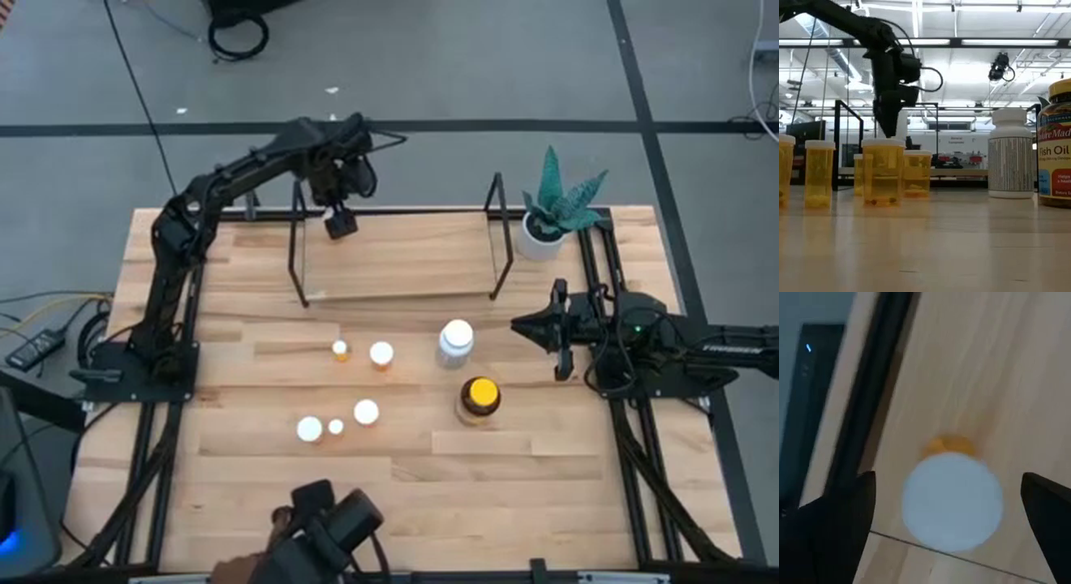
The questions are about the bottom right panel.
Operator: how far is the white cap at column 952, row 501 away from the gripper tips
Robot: 1 centimetre
